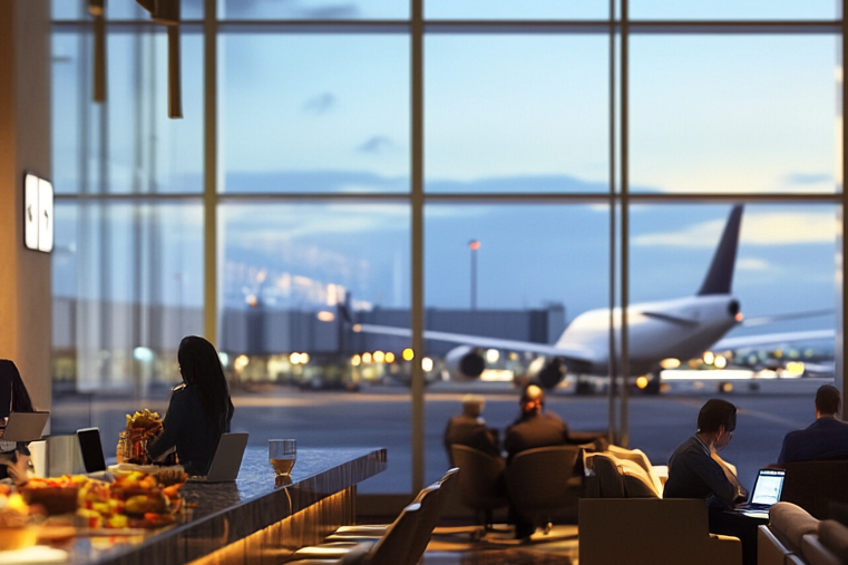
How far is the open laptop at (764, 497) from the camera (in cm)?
639.1
